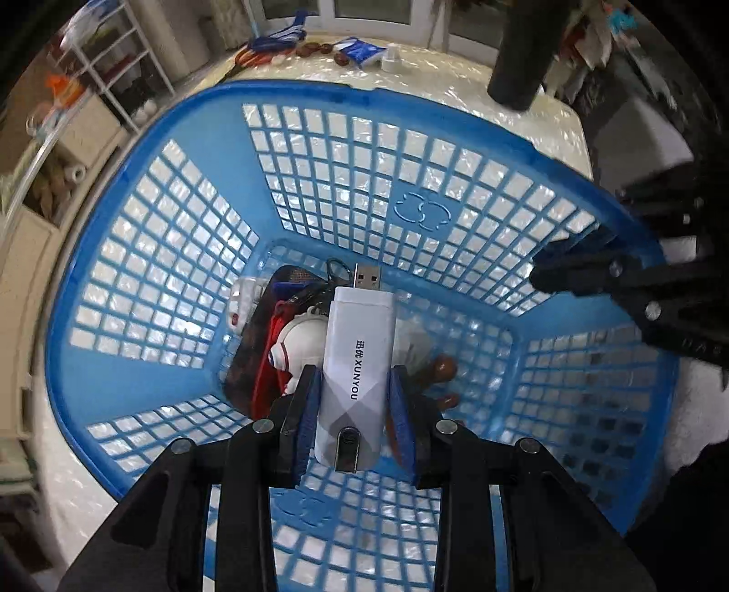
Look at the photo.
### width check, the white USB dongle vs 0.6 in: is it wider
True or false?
true

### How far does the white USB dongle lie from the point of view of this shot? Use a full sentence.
The white USB dongle lies at roughly 4.8 in from the camera.

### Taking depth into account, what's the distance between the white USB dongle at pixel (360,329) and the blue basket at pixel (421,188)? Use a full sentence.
The blue basket at pixel (421,188) lies at a distance from the white USB dongle at pixel (360,329) of about 2.8 in.

